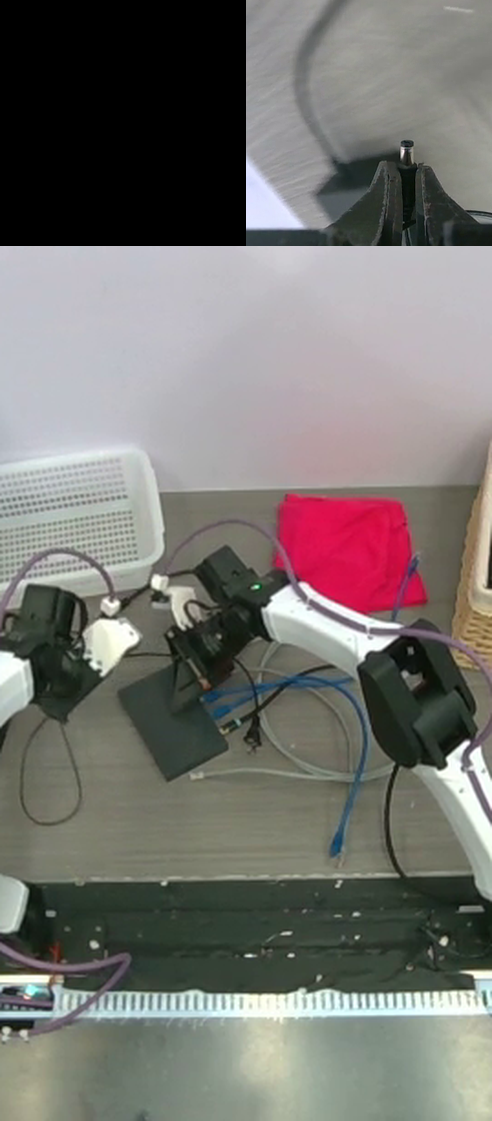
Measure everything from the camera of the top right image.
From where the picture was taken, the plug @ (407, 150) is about 5.4 in away.
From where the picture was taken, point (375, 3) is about 6.8 in away.
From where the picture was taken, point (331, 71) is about 8.4 in away.
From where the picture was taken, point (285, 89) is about 9.7 in away.
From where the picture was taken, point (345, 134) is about 9.3 in away.
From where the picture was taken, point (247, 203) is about 13.8 in away.
